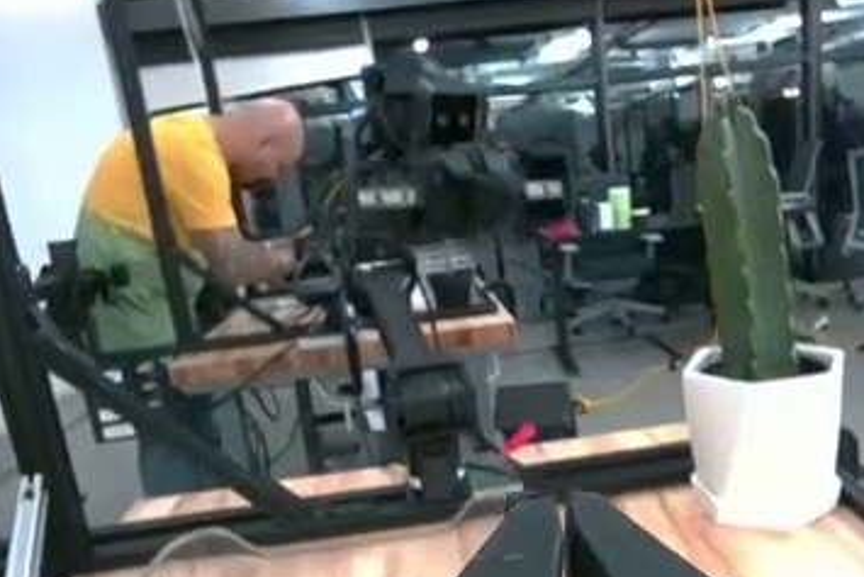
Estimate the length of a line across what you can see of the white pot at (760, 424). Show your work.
Real size ≈ 12.5 cm
Opposite edges: (689, 437), (838, 437)
Apparent size = 838 − 689 = 149 px
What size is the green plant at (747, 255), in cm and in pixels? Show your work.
Real size ≈ 23.4 cm
Opposite edges: (726, 99), (764, 381)
Apparent size = √((764 − 726)² + (381 − 99)²) = 285 px
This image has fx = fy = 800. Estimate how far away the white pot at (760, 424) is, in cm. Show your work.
Depth = focal length × real size ÷ apparent size = 800 × 12.5 ÷ 149 = 67.1 cm
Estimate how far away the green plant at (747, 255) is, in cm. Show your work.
Depth = focal length × real size ÷ apparent size = 800 × 23.4 ÷ 285 = 65.7 cm
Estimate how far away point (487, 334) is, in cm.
179.3
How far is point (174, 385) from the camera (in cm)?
177.7
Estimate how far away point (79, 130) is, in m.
3.544
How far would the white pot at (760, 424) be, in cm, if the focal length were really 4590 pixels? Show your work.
Depth = focal length × real size ÷ apparent size = 4590 × 12.5 ÷ 149 = 385.1 cm
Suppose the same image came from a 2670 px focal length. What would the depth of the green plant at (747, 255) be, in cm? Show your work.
Depth = focal length × real size ÷ apparent size = 2670 × 23.4 ÷ 285 = 219.2 cm
